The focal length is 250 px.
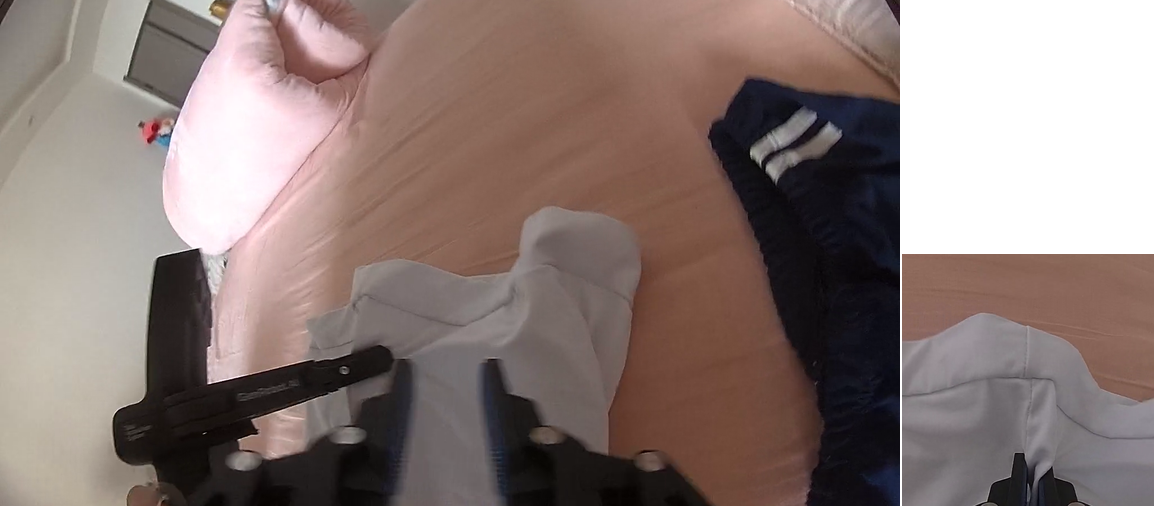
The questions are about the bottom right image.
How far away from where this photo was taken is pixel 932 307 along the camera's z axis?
0.17 metres

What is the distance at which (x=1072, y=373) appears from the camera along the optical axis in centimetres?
16.3

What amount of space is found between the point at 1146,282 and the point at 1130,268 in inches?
1.02

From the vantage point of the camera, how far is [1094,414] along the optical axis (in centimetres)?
16.0

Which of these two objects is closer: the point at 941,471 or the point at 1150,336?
the point at 941,471

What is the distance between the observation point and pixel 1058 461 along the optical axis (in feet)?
0.49

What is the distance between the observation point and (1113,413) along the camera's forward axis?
164mm

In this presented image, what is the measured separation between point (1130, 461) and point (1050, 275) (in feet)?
0.56

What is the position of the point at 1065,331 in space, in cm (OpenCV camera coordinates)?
(3.1, -4.1, 20.0)

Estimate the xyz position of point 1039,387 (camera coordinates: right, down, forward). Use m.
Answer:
(0.007, 0.005, 0.149)

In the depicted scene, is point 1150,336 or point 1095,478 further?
point 1150,336

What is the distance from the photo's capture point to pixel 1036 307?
19.9 cm

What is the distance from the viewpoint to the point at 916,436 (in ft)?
0.45

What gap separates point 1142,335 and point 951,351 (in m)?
0.18

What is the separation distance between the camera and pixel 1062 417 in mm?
153

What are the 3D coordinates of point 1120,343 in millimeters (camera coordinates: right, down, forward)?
(85, -35, 214)

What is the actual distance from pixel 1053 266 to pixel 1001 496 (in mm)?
205

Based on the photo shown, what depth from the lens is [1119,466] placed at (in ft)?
0.52

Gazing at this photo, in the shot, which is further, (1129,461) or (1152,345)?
(1152,345)

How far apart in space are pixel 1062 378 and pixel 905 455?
0.11 meters

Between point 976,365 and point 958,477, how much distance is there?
0.07 m
